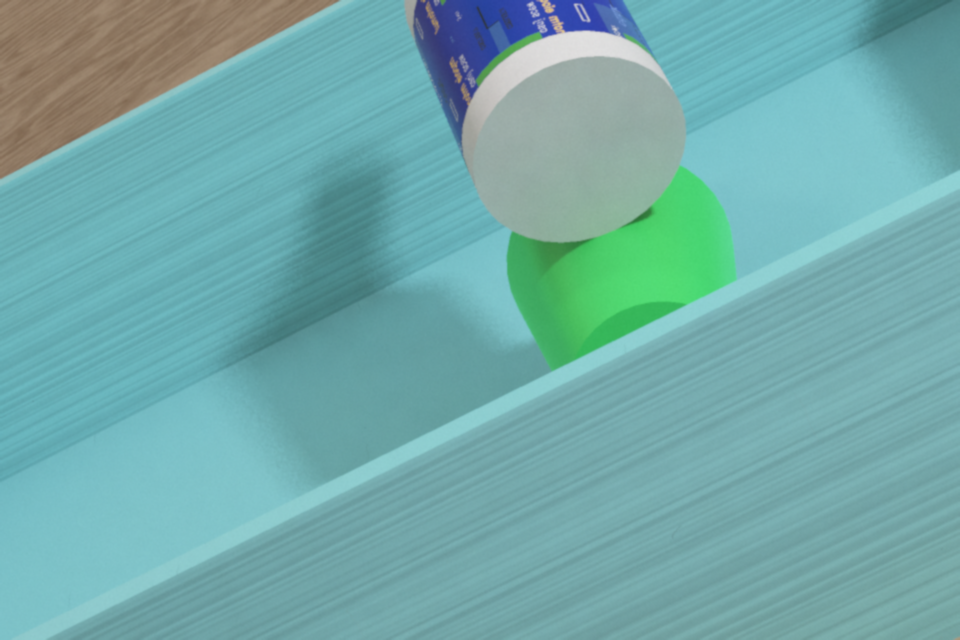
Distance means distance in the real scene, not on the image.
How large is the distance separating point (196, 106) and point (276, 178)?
0.045 metres

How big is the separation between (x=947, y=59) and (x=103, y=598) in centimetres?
45.2

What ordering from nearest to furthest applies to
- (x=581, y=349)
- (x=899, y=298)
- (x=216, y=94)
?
1. (x=899, y=298)
2. (x=581, y=349)
3. (x=216, y=94)

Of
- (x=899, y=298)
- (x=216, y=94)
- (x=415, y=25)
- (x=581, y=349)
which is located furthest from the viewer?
(x=216, y=94)

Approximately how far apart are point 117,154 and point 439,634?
1.333ft

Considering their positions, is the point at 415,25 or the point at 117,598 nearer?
the point at 117,598

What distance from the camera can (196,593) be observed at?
0.621 m

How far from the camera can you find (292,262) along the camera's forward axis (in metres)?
1.009

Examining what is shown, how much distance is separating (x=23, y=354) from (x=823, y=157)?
0.348 metres

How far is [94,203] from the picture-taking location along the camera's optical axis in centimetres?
99.2

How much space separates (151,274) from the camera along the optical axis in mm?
1007

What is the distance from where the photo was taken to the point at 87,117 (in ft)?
13.187

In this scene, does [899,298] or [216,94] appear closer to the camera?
[899,298]

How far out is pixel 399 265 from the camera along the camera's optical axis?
39.90 inches

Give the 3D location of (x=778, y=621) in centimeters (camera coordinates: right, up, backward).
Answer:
(7.9, -8.0, -63.8)

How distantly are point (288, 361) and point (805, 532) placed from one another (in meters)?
0.412

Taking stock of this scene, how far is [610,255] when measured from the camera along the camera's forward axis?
76.2cm

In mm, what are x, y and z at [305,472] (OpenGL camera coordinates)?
(-66, -58, -908)

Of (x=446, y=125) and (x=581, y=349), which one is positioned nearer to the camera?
(x=581, y=349)

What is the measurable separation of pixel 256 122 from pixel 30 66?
3.064 meters

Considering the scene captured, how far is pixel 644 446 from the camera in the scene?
24.10 inches

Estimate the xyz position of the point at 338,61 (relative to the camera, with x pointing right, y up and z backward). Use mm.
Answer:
(-57, 105, -973)

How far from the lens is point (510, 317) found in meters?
0.934
